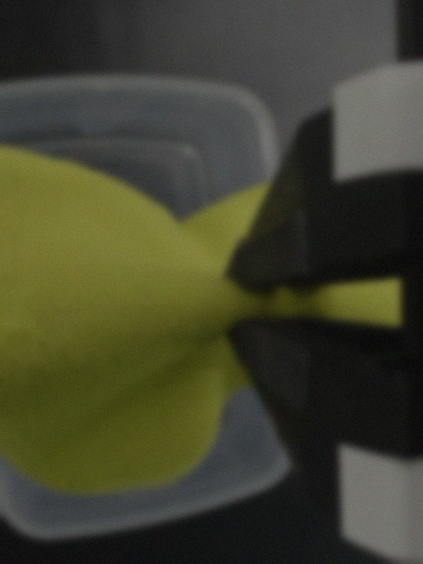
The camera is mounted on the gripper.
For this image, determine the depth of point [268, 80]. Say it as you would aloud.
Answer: Thirty-six centimetres.
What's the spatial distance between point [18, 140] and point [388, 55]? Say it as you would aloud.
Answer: Twenty-five centimetres.
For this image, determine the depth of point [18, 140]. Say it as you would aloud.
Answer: Thirty-one centimetres.
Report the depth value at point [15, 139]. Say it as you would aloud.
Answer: Thirty-one centimetres.
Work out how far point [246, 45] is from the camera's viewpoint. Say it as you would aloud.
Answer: Thirty-six centimetres.
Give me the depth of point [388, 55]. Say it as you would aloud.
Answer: Thirty-nine centimetres.
